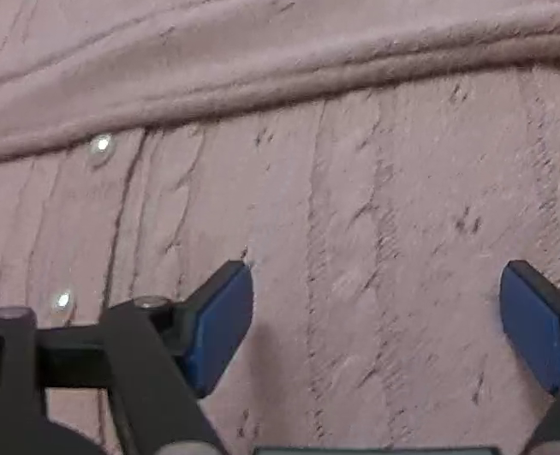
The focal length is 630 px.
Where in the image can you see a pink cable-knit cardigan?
(410, 193)

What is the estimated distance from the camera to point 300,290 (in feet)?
0.606

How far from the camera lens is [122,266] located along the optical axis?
215mm

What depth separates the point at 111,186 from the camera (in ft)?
0.779

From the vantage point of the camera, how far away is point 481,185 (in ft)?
0.591

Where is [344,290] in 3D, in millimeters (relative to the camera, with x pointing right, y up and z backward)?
(18, -18, -179)

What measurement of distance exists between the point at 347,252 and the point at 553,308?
0.089 metres

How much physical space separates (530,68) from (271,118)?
0.094m

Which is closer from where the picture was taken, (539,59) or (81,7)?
(539,59)

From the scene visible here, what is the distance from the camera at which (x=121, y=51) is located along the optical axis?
265mm

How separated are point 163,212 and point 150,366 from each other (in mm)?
143

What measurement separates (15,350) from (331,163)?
14.1 centimetres

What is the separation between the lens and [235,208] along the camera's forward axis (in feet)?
0.692

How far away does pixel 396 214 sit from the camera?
0.610ft

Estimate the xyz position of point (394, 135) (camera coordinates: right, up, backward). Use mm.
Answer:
(37, 30, -204)

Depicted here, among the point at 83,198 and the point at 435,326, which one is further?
the point at 83,198

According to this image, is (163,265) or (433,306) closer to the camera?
(433,306)

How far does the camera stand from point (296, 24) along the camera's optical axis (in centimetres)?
23.9
